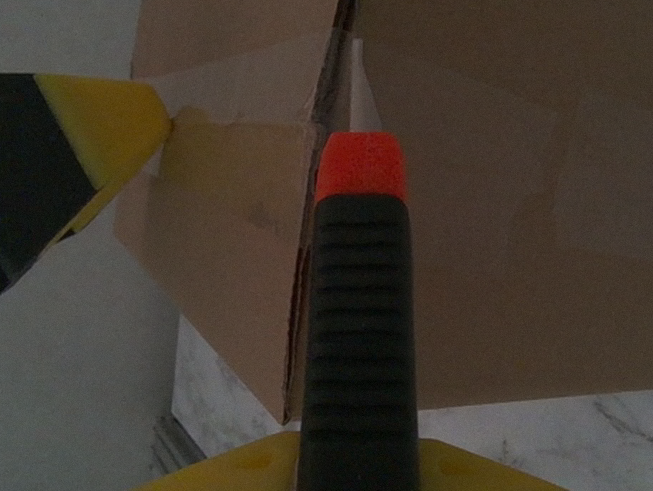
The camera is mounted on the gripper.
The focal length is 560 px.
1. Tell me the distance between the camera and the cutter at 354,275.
0.074 meters.
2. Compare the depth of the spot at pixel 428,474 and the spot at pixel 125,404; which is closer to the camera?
The spot at pixel 428,474.
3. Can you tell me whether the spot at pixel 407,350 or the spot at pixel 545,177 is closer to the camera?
The spot at pixel 407,350.
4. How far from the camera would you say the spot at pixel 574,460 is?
0.241 meters.
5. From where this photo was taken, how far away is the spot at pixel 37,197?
0.166 meters.
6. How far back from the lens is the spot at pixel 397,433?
0.067 meters.
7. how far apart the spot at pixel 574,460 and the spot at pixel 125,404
0.720 meters.
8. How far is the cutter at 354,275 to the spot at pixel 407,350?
0.012 meters.
